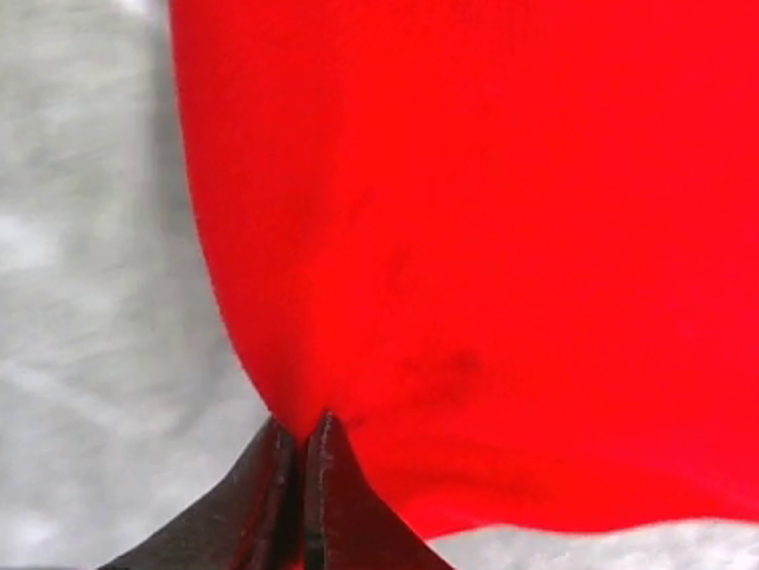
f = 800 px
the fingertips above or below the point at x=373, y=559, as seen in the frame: Above.
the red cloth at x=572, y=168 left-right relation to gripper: Right.
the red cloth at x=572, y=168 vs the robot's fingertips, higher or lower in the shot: Higher.
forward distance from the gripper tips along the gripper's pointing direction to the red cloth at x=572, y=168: 4.0 cm.
